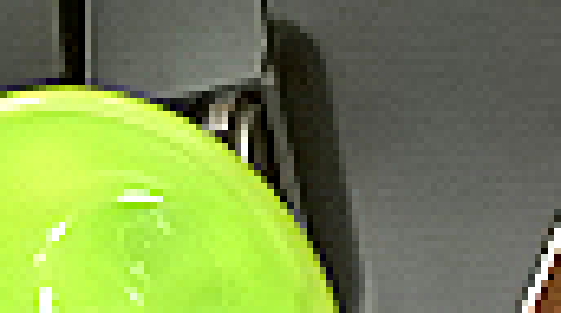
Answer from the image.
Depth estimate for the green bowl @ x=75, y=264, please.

Somewhere near 160 millimeters.

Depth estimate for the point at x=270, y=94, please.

Somewhere near 372 millimeters.

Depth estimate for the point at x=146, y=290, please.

Somewhere near 160 millimeters.

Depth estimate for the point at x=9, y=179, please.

Somewhere near 145 millimeters.

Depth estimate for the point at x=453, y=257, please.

Somewhere near 380 millimeters.

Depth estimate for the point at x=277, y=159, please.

Somewhere near 371 millimeters.

